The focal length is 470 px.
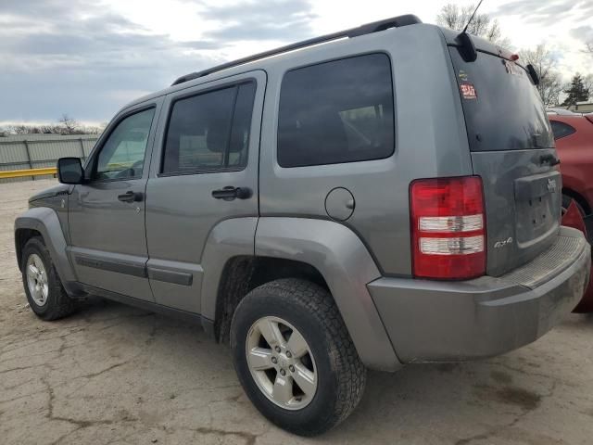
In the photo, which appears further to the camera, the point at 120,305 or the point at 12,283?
the point at 12,283

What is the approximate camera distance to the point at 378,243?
82.0 inches

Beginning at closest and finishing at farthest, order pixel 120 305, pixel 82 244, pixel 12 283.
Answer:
1. pixel 82 244
2. pixel 120 305
3. pixel 12 283

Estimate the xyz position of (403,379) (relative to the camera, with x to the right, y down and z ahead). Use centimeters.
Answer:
(68, 100, 301)

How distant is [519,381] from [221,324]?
1.85 metres

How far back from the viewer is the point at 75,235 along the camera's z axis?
3.89 m

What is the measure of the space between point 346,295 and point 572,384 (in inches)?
67.3

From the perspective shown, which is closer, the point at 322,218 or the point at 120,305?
the point at 322,218

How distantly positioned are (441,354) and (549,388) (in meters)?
1.22

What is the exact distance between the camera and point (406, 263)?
6.66 ft

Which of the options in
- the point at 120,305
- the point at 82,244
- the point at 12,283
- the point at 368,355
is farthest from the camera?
the point at 12,283

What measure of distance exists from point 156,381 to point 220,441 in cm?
89

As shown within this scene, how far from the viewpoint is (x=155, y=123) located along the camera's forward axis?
328 cm

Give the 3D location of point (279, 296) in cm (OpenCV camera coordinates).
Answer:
(-9, 37, 238)

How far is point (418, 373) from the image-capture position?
3.08 meters

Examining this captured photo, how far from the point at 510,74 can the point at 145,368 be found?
301cm

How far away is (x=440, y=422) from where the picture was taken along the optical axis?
253 centimetres

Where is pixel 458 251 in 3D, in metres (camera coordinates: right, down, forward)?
(0.67, 0.12, 1.96)

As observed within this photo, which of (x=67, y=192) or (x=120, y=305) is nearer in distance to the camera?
(x=67, y=192)

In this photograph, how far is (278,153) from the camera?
2492 mm

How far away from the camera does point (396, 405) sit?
2711 millimetres

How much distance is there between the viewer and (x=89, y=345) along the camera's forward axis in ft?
12.6

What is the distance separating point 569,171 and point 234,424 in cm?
409
